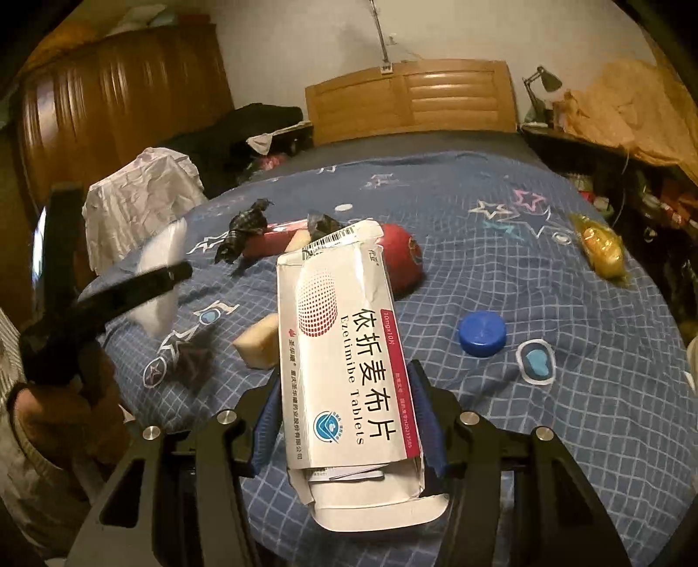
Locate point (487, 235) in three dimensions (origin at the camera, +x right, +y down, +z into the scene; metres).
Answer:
(0.181, -0.081, 0.313)

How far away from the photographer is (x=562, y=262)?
0.231 metres

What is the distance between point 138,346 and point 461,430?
0.383 meters

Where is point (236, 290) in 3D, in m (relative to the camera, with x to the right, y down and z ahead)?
(-0.153, -0.009, 0.342)

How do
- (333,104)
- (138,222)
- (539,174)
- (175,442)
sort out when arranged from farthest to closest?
(333,104) → (138,222) → (539,174) → (175,442)

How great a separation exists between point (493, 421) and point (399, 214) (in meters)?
0.375

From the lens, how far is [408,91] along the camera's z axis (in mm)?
1383

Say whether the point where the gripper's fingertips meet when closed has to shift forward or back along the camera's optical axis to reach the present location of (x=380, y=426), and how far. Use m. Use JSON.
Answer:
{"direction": "back", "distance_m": 0.043}

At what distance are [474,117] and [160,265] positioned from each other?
6.068 ft

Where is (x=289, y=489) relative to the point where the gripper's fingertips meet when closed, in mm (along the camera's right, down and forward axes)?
(-38, 82, 2)

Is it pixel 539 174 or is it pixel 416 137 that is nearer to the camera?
pixel 539 174

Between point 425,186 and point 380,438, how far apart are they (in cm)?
57.2

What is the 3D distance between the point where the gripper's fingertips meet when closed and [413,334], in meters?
0.104

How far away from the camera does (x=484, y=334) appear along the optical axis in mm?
184

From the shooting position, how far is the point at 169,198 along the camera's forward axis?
3.932ft

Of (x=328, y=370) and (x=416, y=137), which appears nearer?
(x=328, y=370)

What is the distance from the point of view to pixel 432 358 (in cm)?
19.5

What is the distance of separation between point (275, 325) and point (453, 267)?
0.195 metres

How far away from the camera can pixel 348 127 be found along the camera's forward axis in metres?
1.706

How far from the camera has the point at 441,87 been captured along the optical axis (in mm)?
1271

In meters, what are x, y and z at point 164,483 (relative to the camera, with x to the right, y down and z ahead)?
(-0.050, 0.050, 0.046)

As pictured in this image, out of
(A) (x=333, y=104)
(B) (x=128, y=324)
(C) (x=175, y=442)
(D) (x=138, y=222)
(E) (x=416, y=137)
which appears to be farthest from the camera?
(A) (x=333, y=104)

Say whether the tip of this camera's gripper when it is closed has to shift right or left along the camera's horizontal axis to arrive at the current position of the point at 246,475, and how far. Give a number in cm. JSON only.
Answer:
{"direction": "left", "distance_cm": 3.1}

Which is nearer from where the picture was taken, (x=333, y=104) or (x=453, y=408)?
(x=453, y=408)

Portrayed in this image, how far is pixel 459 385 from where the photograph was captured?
0.158 m

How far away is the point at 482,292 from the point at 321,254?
0.585ft

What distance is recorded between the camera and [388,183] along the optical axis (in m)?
0.639
